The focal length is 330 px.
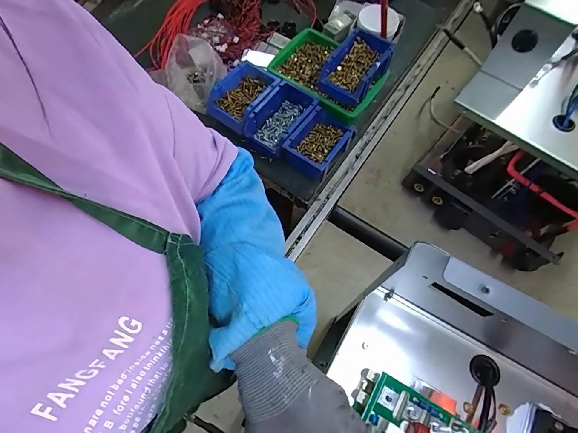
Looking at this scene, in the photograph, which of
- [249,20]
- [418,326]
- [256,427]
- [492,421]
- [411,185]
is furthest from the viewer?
[249,20]

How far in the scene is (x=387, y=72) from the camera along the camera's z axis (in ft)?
2.437

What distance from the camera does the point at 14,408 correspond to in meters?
0.164

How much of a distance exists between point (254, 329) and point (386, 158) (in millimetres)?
663

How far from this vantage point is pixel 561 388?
12.84 inches

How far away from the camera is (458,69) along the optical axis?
2.914 ft

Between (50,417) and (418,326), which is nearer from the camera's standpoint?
(50,417)

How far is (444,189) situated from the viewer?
66.4cm

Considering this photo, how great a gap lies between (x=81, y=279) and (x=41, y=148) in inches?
2.74

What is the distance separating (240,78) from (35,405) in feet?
2.483

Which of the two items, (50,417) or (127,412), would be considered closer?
(50,417)

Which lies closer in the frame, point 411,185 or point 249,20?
point 411,185

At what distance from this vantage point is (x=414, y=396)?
30.5 centimetres

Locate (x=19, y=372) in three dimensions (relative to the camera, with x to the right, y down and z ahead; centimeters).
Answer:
(-13.3, 7.7, 16.2)

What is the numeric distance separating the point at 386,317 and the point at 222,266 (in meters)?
0.260

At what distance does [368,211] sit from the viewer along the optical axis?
28.63 inches

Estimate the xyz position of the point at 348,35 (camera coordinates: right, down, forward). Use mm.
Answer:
(139, -423, 765)

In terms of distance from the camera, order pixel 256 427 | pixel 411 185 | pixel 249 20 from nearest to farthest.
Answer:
pixel 256 427
pixel 411 185
pixel 249 20

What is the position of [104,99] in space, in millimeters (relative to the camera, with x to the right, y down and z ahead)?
(-103, -65, 182)

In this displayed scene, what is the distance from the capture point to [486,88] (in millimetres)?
529

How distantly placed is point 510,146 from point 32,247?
693mm

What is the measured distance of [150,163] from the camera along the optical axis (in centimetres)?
21.1

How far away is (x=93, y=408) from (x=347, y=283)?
19.98 inches
